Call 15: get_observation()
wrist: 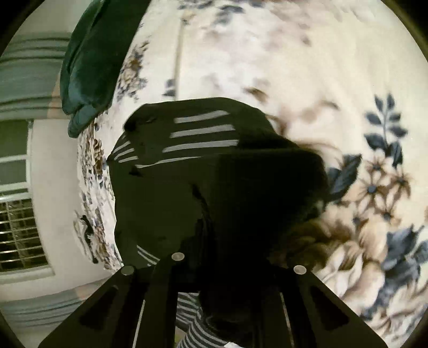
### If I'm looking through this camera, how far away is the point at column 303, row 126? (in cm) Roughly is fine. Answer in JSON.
{"result_cm": 15}

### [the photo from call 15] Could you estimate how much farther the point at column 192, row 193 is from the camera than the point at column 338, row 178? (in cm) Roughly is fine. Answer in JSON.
{"result_cm": 9}

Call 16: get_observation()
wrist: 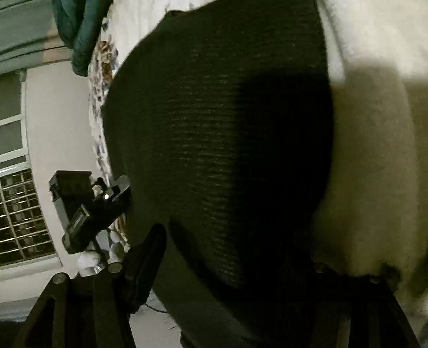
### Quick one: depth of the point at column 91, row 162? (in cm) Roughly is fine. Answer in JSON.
{"result_cm": 109}

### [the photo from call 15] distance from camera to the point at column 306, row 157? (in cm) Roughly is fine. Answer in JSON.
{"result_cm": 14}

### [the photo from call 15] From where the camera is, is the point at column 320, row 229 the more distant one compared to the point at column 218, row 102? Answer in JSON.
{"result": false}

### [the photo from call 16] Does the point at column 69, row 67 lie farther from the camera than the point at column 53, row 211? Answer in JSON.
{"result": false}

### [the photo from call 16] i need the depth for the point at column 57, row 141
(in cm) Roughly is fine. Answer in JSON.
{"result_cm": 97}

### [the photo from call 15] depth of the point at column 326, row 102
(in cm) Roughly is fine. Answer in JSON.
{"result_cm": 13}

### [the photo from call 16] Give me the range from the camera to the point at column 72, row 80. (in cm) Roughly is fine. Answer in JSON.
{"result_cm": 92}

